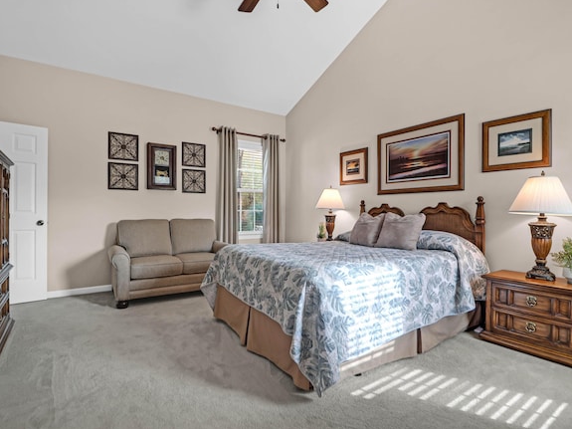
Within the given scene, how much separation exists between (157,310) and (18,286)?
170 cm

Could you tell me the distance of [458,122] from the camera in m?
3.34

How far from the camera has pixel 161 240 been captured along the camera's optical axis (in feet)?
13.9

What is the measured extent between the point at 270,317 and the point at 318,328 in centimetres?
52

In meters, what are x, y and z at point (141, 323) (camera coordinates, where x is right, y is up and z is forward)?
(-1.40, -1.06, 2.98)

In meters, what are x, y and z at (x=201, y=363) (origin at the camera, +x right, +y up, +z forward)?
(-0.61, -1.07, 2.22)

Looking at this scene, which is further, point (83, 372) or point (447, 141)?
point (447, 141)

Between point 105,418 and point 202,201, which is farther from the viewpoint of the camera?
point 202,201

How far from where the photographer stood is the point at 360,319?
1.97 metres

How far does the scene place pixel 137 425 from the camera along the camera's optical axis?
1566 millimetres

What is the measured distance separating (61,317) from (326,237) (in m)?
3.45

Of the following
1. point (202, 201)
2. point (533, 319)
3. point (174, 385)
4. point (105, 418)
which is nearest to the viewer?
point (105, 418)

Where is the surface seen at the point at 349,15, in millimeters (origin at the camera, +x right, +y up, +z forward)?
(840, 2639, 4143)

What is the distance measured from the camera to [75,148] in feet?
13.0

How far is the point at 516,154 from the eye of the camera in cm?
293

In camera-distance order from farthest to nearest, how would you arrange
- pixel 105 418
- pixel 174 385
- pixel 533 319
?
pixel 533 319
pixel 174 385
pixel 105 418

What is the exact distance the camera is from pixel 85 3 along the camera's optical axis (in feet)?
10.7

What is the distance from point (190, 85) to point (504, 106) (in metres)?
3.96

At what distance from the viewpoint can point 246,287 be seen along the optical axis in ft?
8.28

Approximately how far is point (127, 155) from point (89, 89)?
953 millimetres

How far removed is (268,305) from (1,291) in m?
2.34

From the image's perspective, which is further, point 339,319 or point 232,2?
point 232,2

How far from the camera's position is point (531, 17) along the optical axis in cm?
283
